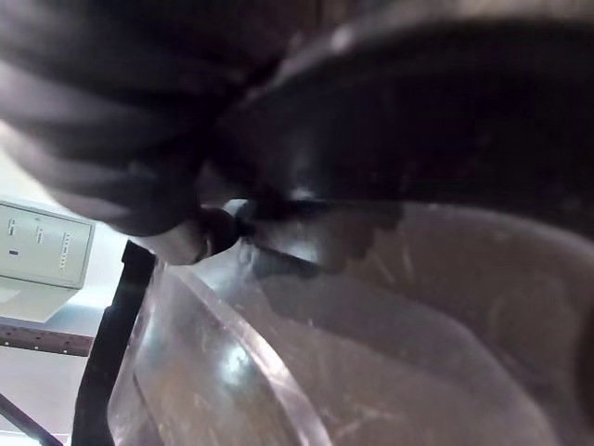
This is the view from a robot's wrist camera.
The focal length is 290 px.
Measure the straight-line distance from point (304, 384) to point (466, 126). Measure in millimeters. About 76 mm, straight-line.
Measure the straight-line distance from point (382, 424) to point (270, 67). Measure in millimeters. About 86 mm, straight-line.
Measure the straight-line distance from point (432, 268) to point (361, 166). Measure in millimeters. About 30 mm, straight-line.
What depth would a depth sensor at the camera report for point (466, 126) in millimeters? It's about 61 mm away.
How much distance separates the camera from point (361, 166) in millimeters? About 75 mm.
